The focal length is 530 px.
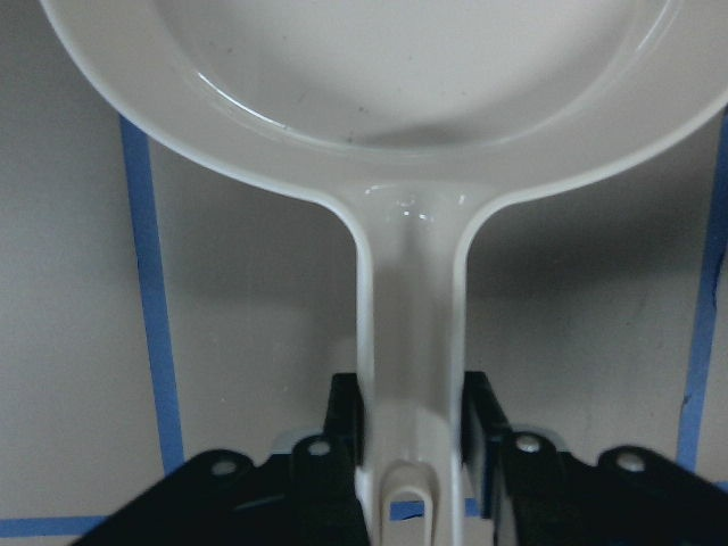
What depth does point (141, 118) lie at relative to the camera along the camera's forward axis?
0.480 feet

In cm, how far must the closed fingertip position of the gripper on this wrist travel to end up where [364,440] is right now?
1.8

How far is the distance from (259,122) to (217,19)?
36 millimetres

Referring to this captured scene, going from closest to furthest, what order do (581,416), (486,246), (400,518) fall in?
(400,518)
(486,246)
(581,416)

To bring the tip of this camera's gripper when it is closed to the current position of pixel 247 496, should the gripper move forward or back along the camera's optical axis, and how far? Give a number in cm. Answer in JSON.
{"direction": "back", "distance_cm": 5.8}

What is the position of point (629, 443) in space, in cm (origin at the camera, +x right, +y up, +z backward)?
(12.1, -8.1, -25.1)

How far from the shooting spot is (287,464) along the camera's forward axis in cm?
10.5

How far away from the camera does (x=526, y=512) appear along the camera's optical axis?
84mm

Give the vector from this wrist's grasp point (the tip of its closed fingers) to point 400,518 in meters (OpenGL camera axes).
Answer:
(-0.001, -0.053, -0.039)

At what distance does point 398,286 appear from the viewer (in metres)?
0.16

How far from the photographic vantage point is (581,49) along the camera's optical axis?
19.0 centimetres

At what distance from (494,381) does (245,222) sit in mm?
128

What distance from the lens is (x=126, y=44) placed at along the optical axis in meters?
0.16

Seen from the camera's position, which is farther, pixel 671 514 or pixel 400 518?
pixel 400 518

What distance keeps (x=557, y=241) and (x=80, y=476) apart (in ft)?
0.76

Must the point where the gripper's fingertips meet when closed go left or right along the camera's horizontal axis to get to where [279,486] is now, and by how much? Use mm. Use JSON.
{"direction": "left", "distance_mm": 30}

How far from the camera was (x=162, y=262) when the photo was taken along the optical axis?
21.6cm

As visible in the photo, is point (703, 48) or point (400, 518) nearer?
point (703, 48)

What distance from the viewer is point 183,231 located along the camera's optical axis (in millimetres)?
214

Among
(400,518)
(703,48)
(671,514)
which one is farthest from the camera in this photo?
(400,518)

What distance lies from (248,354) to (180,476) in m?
0.13

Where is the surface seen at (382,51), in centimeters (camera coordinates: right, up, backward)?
(0.3, 7.8, -18.9)

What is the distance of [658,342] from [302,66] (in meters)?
0.19

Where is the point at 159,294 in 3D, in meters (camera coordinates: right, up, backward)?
(-0.088, -0.009, -0.219)

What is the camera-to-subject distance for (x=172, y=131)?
15.0 centimetres

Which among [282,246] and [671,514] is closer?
[671,514]

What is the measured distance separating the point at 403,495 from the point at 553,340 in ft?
0.35
